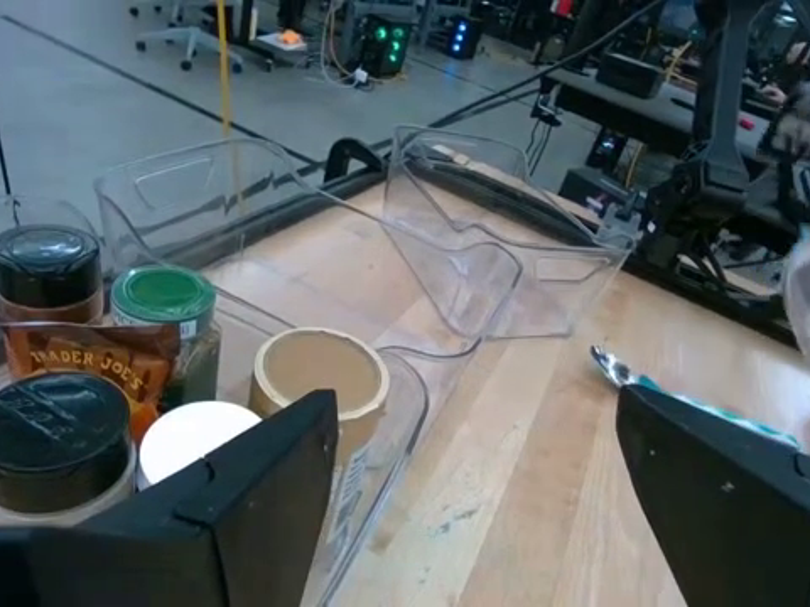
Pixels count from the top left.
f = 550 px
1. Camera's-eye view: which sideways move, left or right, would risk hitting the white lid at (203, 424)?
left
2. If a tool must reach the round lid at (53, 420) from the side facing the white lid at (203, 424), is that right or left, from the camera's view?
right
